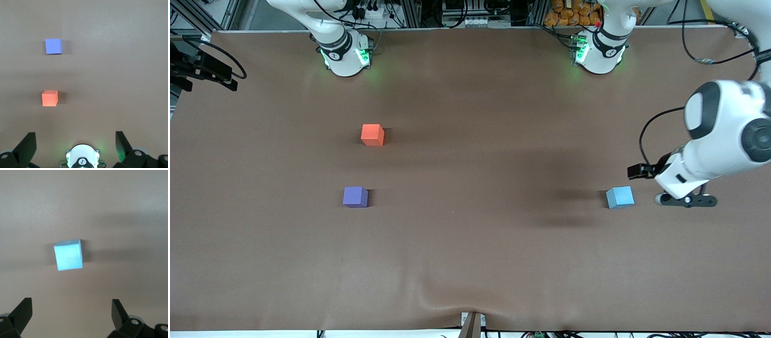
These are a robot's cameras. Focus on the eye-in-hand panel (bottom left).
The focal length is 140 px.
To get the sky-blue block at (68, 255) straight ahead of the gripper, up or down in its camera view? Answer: up
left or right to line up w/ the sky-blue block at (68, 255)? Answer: left
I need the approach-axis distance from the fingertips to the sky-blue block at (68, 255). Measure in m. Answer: 0.156
